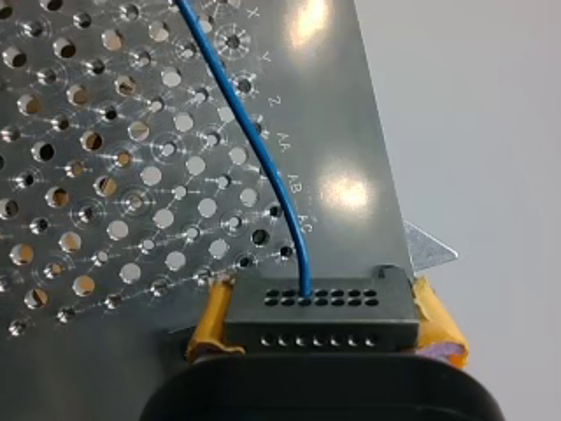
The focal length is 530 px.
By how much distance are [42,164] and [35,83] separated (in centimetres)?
3.4

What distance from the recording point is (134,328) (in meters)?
0.241

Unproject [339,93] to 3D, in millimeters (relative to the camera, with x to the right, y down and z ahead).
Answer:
(28, -56, 255)

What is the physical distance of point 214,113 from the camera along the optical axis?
0.245 m

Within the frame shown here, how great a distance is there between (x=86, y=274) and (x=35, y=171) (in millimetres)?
49

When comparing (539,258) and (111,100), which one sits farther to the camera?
(539,258)

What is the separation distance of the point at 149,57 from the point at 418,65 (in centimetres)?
14.4

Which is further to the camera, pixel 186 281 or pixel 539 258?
pixel 539 258

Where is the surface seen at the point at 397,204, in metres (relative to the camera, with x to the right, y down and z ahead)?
(0.058, -0.003, 0.262)

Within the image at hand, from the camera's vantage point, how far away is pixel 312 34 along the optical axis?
252 millimetres

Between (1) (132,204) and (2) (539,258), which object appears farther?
(2) (539,258)

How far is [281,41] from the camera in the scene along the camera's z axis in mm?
249

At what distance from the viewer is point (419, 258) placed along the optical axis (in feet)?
0.920

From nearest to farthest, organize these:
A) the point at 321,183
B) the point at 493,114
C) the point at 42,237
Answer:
the point at 42,237 < the point at 321,183 < the point at 493,114

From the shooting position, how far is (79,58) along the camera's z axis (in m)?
0.234

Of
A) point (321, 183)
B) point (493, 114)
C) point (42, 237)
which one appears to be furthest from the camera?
point (493, 114)

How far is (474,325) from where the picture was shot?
1.014 feet

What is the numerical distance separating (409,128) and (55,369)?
0.213 m

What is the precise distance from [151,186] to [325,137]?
84mm

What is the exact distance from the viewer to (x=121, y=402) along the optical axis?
24.1 centimetres

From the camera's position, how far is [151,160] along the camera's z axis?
0.240 metres

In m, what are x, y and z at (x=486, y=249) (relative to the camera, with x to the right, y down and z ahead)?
(0.122, 0.023, 0.306)

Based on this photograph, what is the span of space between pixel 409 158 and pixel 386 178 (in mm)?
39
